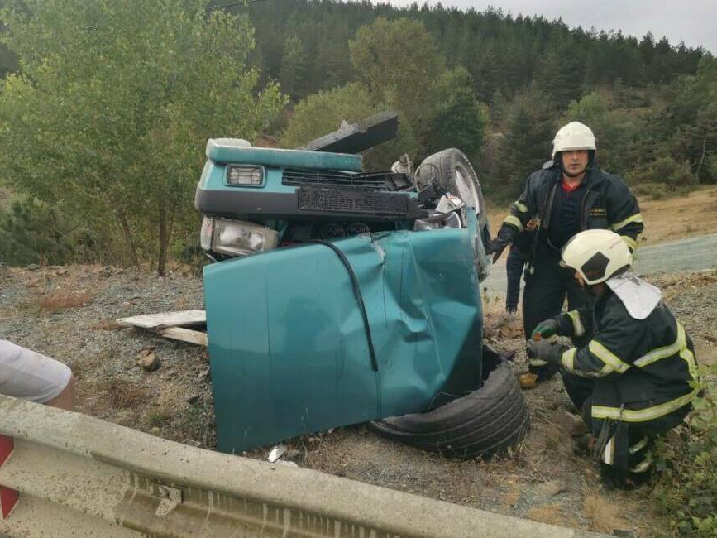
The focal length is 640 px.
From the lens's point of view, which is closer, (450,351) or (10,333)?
(450,351)

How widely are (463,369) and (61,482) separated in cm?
199

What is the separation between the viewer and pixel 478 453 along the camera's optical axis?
311 cm

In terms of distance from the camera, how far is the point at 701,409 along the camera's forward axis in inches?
112

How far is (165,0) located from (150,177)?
3.67 meters

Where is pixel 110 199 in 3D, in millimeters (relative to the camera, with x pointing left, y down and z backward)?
(4207, -1172, -10931)

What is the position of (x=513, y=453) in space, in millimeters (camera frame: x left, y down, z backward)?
(-778, 925, -3186)

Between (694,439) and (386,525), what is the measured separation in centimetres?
228

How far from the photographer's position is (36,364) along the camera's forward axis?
8.59 ft

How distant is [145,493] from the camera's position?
5.85ft

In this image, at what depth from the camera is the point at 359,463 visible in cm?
306

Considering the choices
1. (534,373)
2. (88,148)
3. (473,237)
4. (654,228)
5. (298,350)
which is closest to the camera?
(298,350)

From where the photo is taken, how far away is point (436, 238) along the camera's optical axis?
126 inches

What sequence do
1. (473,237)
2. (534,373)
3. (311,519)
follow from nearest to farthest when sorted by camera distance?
(311,519) → (473,237) → (534,373)

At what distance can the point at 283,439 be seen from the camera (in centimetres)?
306

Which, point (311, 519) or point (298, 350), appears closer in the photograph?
point (311, 519)

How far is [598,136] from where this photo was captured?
44707 millimetres

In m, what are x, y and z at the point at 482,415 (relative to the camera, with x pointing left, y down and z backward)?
(-0.60, 0.71, -3.06)

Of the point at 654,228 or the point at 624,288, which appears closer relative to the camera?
the point at 624,288

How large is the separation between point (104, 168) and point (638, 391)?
962 cm

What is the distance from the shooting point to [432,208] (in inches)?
159

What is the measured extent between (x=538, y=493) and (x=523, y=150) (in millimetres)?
43940

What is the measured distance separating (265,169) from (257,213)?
25 cm
